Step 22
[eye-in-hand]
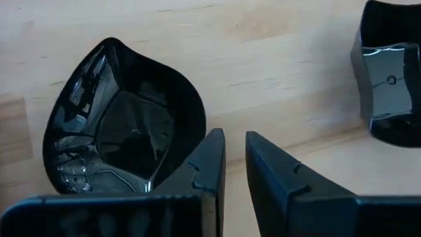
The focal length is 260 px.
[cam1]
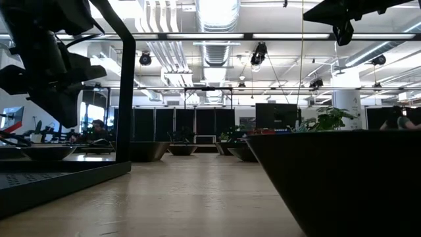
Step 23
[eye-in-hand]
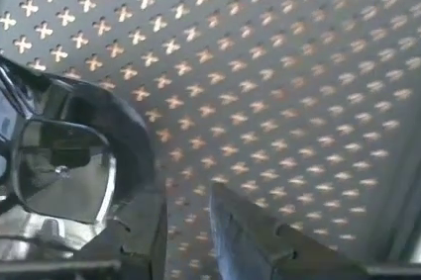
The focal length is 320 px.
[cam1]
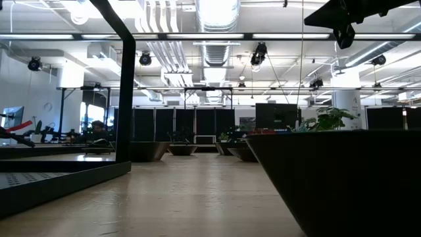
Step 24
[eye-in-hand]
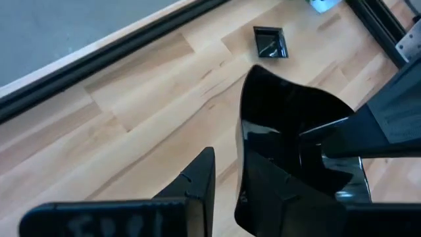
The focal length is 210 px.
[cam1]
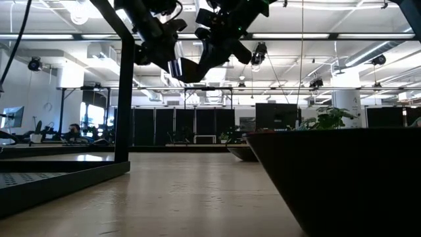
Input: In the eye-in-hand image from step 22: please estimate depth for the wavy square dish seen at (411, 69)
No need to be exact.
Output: 188 mm
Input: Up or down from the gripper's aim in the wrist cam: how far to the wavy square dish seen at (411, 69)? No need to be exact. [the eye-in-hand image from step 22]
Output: up by 10 mm
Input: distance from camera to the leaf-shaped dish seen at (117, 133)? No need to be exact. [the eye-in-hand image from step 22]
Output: 152 mm
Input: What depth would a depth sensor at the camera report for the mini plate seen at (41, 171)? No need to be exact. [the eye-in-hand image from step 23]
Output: 151 mm
